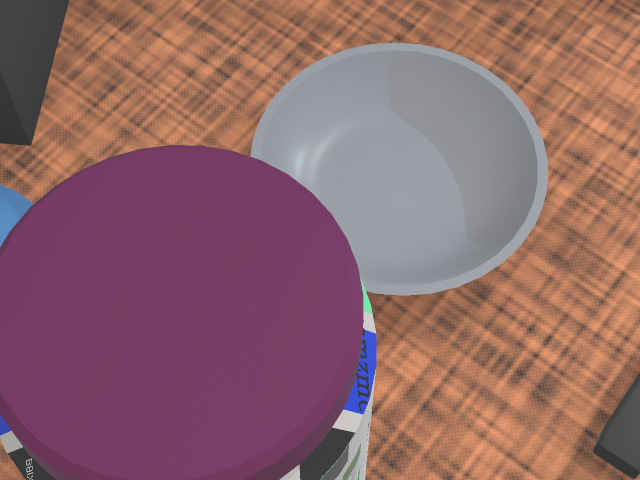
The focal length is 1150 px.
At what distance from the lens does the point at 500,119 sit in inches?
13.94

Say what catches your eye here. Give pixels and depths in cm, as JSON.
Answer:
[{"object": "bowl", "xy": [411, 161], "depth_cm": 35.7}]

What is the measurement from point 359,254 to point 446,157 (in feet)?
0.144

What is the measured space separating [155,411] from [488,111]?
19.0 centimetres

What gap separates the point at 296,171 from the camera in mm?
352

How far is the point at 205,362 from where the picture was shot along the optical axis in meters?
0.204

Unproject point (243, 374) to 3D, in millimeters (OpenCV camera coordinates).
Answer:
(-13, 24, 203)

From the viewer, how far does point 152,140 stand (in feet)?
1.201

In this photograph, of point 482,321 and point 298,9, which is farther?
point 298,9

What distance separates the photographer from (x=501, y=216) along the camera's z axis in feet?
1.121

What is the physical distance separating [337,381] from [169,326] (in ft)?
0.105

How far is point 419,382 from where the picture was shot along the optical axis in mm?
326

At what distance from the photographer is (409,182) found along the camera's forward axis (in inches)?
13.91

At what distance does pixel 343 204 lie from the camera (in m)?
0.350

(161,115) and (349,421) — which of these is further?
(161,115)

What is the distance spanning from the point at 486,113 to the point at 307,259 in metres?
0.159

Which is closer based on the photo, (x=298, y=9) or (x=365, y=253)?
(x=365, y=253)

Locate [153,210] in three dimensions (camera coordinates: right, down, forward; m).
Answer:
(-0.032, -0.006, 0.219)
